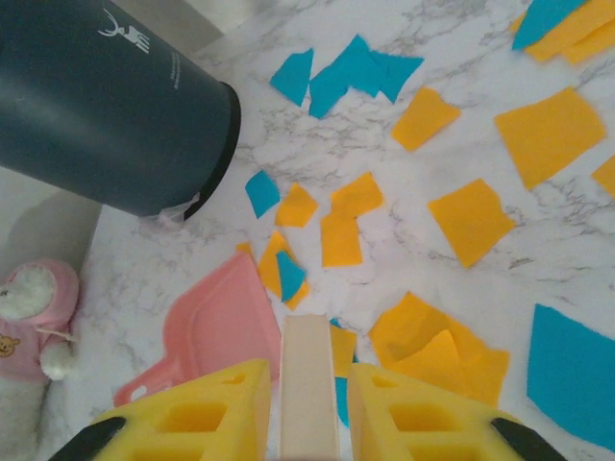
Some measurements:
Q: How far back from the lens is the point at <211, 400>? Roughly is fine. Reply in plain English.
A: From where the picture was taken, the point at <211, 400> is about 0.07 meters away.
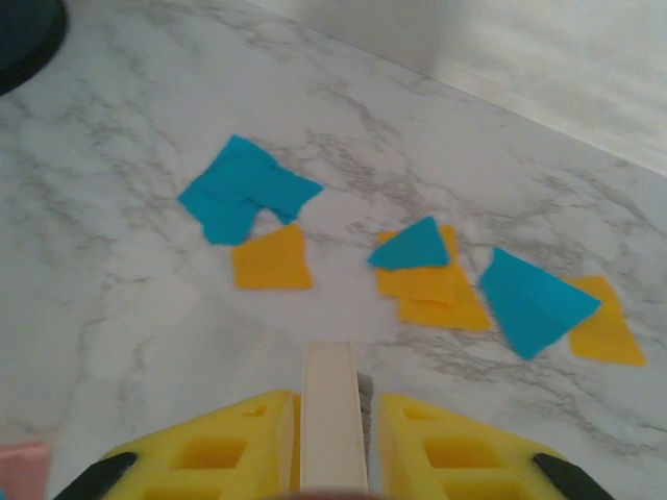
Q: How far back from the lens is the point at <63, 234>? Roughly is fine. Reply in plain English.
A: From where the picture was taken, the point at <63, 234> is about 0.27 meters away.
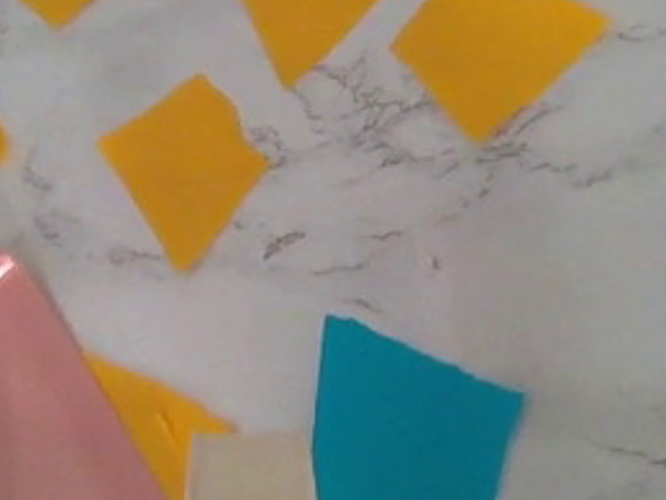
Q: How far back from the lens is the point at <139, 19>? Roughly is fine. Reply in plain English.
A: From where the picture was taken, the point at <139, 19> is about 0.35 meters away.
